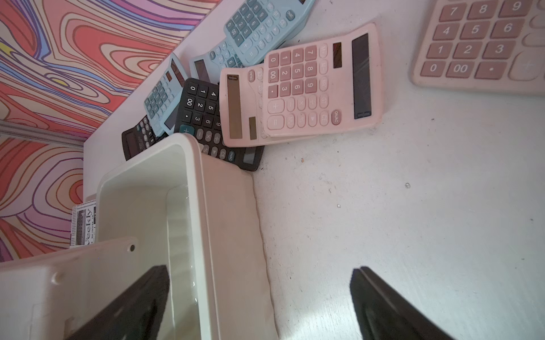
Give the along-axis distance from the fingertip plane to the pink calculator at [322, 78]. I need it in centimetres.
About 21cm.
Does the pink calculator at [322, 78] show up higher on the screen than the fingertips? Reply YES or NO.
YES.
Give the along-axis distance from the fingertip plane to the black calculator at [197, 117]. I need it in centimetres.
About 25cm.
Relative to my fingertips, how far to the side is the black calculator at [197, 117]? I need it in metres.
From here, 0.11m left.
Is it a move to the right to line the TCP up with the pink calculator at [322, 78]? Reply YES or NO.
YES
